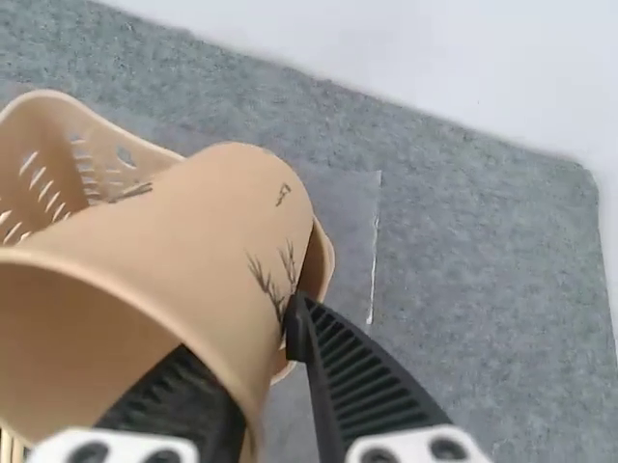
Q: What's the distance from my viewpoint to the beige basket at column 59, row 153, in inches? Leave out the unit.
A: 8.0
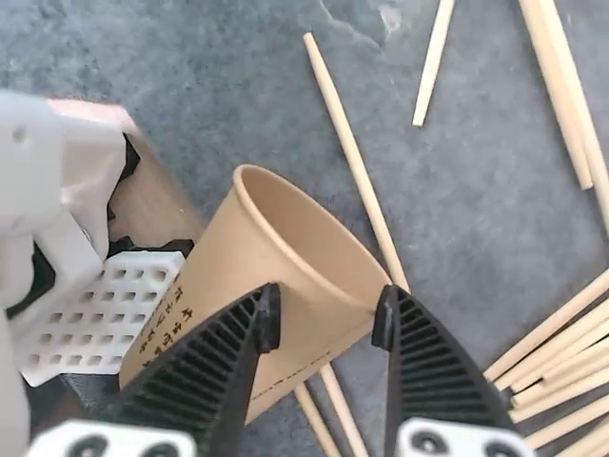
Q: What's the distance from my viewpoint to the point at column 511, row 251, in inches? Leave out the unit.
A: 7.3
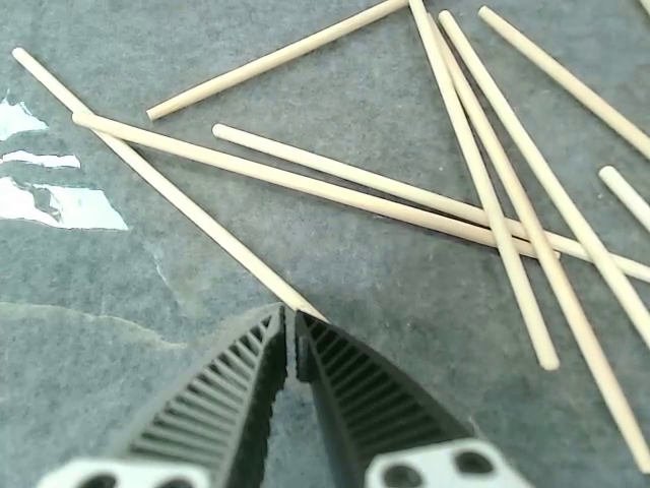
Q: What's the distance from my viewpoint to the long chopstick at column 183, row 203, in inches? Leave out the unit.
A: 6.9
